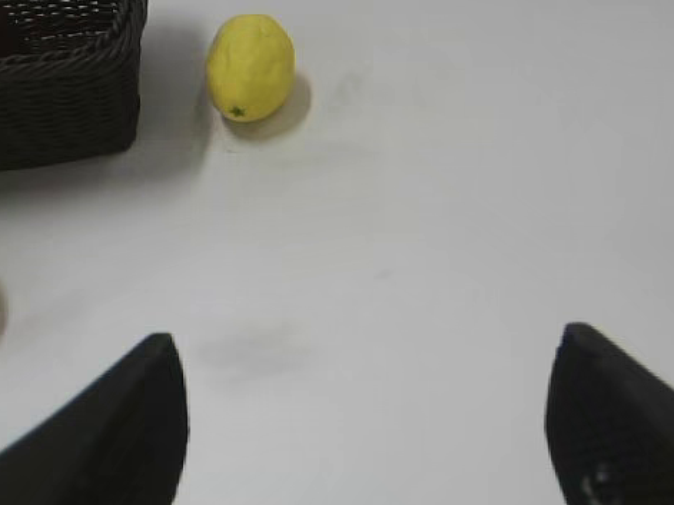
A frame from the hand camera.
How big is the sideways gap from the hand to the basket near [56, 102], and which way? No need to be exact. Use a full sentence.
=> The left/right displacement of the basket relative to the tool tip is 182mm left.
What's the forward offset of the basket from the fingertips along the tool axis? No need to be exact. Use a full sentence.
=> For the fingertips to be even with the basket, the arm must advance 326mm.
